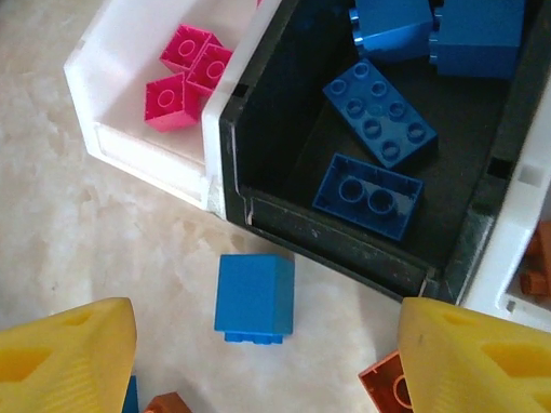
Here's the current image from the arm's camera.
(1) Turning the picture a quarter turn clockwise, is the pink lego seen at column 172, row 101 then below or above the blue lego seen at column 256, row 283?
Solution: above
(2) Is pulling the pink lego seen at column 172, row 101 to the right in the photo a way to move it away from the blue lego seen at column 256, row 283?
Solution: no
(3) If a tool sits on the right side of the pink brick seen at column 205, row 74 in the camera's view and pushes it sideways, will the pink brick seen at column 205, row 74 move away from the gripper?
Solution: yes
